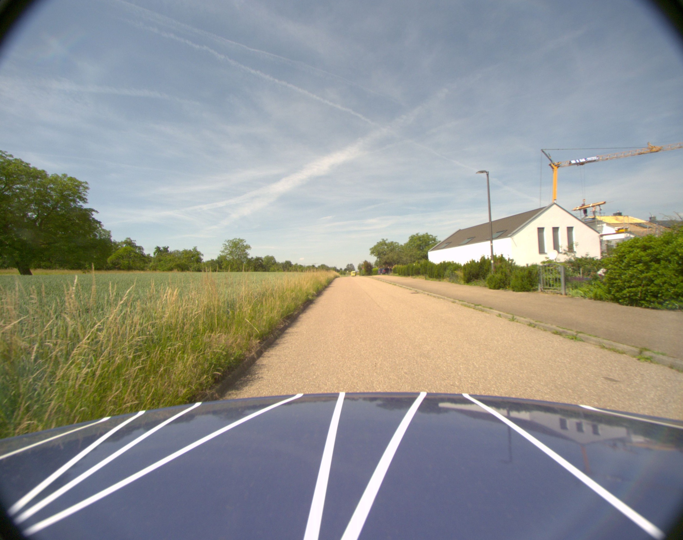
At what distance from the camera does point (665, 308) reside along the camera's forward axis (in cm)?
585

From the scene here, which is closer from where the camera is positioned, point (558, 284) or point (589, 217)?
point (558, 284)

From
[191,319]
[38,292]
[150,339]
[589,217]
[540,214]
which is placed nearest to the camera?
[150,339]

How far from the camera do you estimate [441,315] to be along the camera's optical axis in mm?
8223

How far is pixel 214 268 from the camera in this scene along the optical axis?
75755 millimetres

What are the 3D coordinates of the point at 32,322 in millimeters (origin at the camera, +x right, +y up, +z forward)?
(-5103, -813, 3946)

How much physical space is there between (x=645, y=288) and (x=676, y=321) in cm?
92

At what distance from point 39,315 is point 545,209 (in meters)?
30.1

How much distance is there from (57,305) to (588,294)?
15.0 m

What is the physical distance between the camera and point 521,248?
2040 centimetres

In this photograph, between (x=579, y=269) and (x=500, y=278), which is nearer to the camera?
(x=500, y=278)

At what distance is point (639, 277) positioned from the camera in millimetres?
6117

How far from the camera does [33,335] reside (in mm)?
2025

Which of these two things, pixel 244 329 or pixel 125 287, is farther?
pixel 125 287

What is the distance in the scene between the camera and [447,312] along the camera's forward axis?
8631mm

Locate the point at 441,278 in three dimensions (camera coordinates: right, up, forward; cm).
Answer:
(835, -46, 2030)

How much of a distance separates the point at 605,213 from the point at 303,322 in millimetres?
44093

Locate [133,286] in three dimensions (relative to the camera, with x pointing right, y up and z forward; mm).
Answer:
(-9104, -590, 10437)

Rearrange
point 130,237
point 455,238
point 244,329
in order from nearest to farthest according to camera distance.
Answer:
point 244,329 → point 455,238 → point 130,237

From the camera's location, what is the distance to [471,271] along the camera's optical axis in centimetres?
1466

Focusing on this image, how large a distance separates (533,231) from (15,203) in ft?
174

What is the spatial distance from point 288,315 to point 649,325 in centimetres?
852

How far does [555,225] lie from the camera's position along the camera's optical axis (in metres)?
21.1
